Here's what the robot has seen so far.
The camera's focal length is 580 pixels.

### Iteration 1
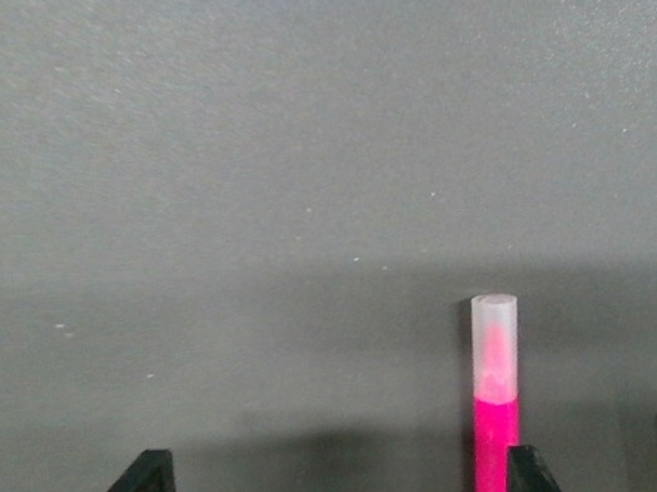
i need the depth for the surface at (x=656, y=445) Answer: About 20 centimetres.

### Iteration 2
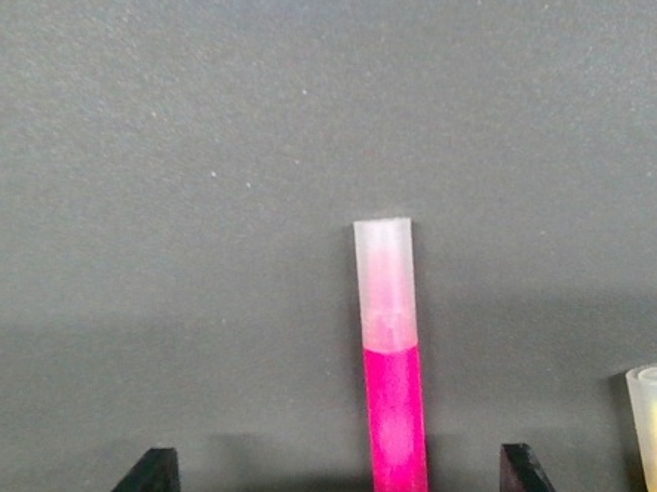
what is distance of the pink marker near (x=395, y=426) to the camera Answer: About 15 centimetres.

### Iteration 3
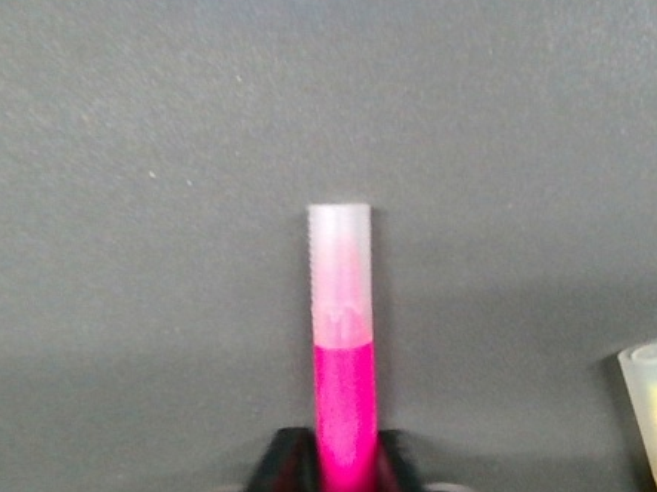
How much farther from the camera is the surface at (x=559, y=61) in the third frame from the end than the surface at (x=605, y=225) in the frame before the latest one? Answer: 3 centimetres.

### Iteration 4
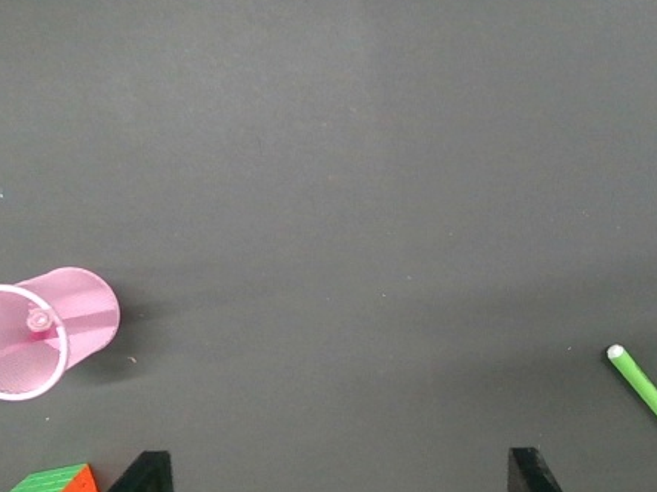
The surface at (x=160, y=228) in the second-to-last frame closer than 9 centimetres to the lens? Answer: No.
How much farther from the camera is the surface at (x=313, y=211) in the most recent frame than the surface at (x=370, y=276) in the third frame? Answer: 36 centimetres.
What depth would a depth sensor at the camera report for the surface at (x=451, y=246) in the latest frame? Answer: About 50 centimetres.
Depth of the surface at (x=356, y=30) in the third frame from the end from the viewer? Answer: About 16 centimetres.
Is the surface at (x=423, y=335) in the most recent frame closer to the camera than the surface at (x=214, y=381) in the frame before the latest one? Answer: No.
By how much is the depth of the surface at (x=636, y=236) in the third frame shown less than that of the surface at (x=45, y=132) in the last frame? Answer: 38 centimetres.
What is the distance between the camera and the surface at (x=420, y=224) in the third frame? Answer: About 15 centimetres.
